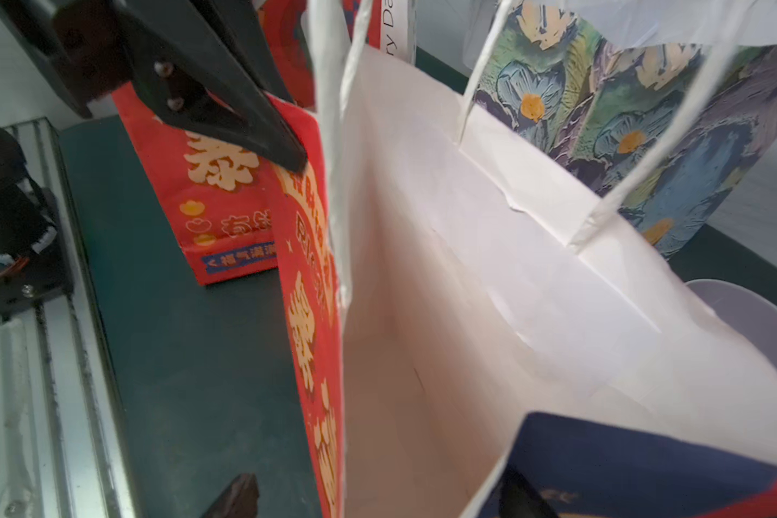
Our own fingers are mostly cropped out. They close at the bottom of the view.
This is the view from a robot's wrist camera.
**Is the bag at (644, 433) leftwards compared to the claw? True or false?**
false

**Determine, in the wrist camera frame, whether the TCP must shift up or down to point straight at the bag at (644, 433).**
up

